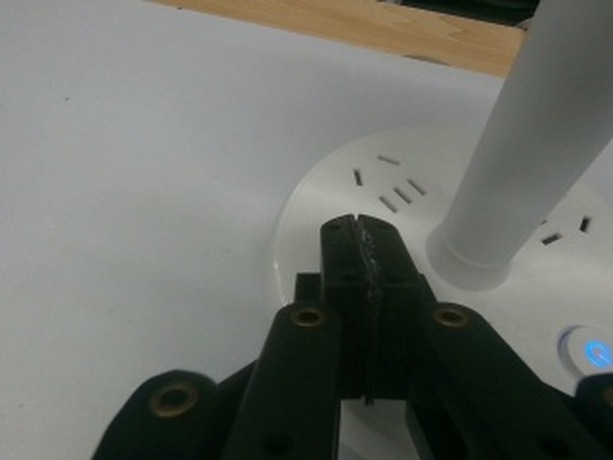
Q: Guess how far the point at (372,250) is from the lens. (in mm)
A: 90 mm.
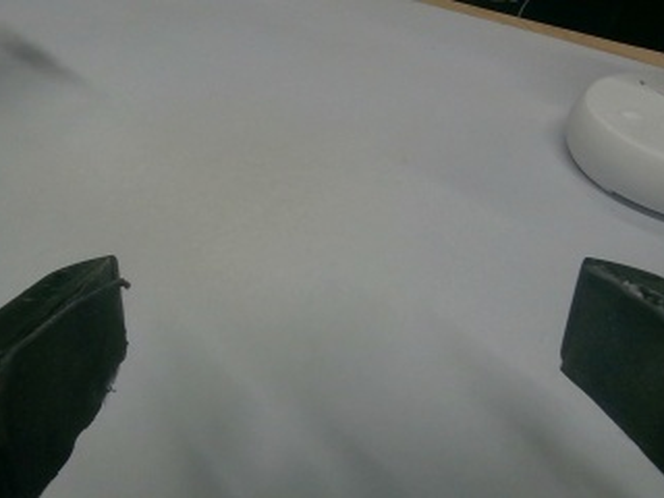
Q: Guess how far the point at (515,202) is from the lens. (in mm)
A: 230 mm.
